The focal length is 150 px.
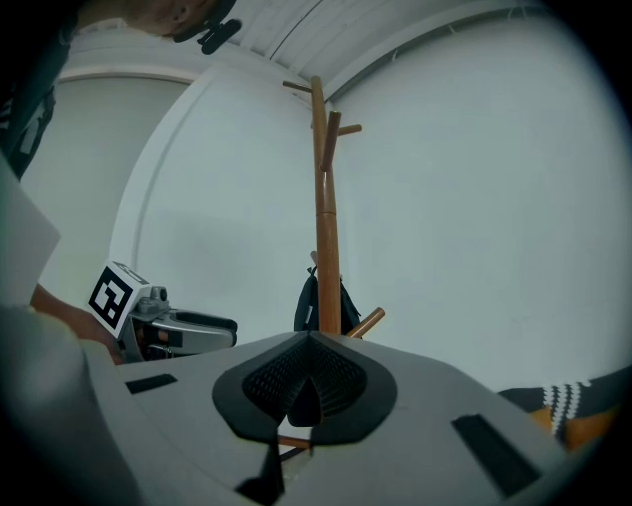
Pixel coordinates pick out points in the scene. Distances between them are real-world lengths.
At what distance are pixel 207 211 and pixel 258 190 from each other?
25.1 cm

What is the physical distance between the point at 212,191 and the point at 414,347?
3.503 ft

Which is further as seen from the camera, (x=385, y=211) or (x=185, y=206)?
(x=385, y=211)

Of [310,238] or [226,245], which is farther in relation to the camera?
[310,238]

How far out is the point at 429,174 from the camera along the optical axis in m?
0.543

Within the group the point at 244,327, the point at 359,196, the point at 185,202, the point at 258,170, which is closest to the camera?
the point at 185,202

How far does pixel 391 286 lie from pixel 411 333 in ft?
0.751

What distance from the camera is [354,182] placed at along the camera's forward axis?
844 mm

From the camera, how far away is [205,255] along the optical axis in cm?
47.4

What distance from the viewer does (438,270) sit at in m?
0.509

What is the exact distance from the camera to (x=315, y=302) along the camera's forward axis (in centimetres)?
20.7

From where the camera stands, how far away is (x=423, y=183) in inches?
22.27

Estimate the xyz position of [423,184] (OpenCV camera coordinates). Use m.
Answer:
(0.485, -0.310, 0.565)

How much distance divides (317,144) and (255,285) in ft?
1.809

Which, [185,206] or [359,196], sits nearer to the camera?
[185,206]

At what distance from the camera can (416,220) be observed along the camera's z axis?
589mm

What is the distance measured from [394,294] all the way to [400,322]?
130 mm

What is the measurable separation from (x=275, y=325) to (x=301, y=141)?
1.104 metres

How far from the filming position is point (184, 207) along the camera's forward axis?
43.2 cm

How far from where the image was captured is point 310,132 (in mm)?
946

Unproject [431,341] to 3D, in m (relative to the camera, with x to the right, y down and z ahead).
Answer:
(0.478, 0.365, 0.482)

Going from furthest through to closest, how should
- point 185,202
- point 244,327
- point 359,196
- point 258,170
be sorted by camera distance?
point 359,196 > point 258,170 > point 244,327 > point 185,202

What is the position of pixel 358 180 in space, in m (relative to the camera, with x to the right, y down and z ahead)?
(0.251, -0.428, 0.826)
